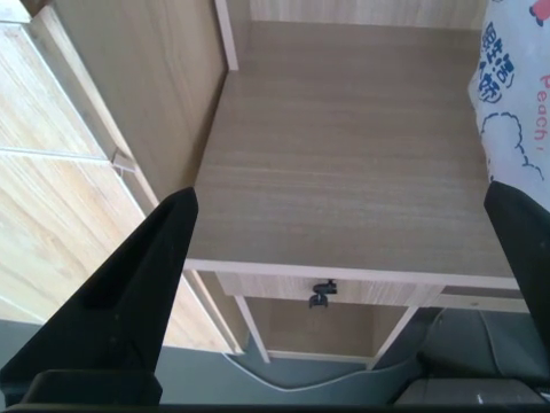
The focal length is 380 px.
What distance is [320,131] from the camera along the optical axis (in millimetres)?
524

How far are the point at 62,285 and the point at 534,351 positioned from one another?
1.169 meters

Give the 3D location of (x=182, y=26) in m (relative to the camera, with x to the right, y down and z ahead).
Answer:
(-0.107, -0.211, 0.453)

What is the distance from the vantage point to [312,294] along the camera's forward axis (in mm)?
471

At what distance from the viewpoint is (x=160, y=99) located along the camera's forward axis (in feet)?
1.393

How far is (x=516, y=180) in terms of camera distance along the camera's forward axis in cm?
38.3

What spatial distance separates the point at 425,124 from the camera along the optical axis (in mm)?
524

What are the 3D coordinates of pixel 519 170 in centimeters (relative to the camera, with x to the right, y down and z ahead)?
(26.1, -3.9, 38.2)

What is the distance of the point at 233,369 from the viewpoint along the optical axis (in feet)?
3.337

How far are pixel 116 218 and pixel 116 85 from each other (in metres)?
0.170

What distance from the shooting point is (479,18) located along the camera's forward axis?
632mm

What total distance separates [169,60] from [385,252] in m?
0.324

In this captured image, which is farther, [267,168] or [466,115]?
[466,115]

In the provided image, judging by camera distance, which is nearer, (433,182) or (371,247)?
(371,247)

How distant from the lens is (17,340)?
1.173 metres

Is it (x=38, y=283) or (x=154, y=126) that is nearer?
(x=154, y=126)

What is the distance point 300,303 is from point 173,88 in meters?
0.699

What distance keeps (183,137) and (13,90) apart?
8.15 inches

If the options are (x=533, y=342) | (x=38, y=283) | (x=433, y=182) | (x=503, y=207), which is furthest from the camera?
(x=533, y=342)

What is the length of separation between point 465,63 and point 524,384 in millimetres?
861

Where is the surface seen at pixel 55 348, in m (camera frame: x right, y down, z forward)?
(-0.042, 0.027, 0.075)

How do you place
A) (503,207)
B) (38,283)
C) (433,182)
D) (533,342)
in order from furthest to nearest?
1. (533,342)
2. (38,283)
3. (433,182)
4. (503,207)

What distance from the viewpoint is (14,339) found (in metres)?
1.184
